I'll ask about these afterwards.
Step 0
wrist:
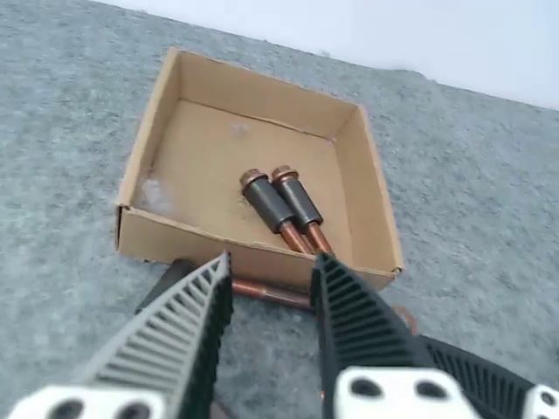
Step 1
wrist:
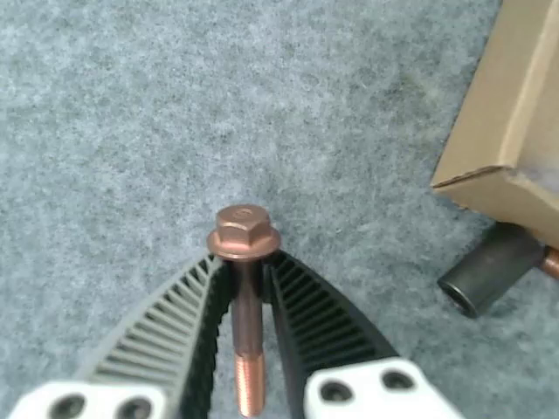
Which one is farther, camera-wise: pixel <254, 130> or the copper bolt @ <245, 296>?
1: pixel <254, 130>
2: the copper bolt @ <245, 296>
1
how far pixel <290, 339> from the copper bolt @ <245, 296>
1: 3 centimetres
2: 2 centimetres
1
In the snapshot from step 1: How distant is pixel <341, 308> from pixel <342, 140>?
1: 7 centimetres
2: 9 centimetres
2
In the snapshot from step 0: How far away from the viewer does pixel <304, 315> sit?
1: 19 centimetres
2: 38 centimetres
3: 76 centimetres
1
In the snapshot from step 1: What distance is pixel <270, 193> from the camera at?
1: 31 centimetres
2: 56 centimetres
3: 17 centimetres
3
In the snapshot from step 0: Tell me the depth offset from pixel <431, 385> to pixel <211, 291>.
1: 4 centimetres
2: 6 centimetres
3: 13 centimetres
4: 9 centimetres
1
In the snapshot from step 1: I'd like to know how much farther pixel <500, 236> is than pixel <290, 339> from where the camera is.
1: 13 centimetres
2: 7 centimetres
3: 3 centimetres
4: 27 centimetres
2
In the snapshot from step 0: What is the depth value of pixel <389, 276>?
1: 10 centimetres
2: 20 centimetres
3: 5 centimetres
2
